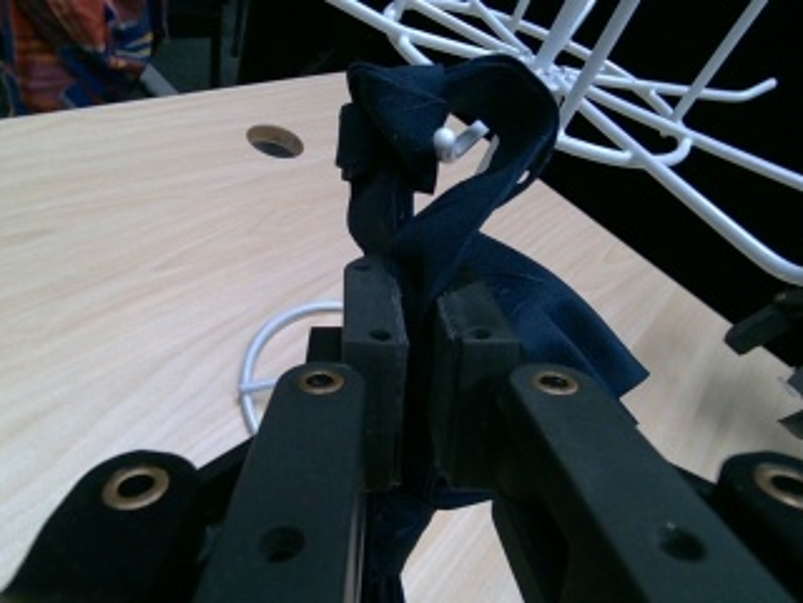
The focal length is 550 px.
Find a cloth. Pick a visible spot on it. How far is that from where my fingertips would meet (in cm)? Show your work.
Where the fingertips would meet: at (417, 311), depth ≈ 11.2 cm
Cloth: at (79, 43), depth ≈ 85.0 cm
Forward = object depth − fingertip depth = 85.0 − 11.2 = 73.8 cm
Right of the fingertips ≈ -46.6 cm
Down from the fingertips ≈ -40.8 cm
Straight-line distance = √(forward² + right² + down²) = √(73.8² + (-46.6)² + (-40.8)²) = 96.3 cm
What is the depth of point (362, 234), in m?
0.121
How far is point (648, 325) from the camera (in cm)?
47.7
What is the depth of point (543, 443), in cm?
6.5
